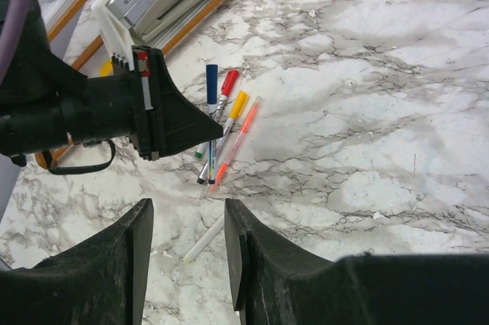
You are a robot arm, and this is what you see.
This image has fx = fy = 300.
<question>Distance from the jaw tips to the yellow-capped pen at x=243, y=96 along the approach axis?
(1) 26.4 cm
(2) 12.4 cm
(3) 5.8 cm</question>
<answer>1</answer>
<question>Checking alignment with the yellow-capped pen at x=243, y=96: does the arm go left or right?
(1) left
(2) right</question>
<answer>2</answer>
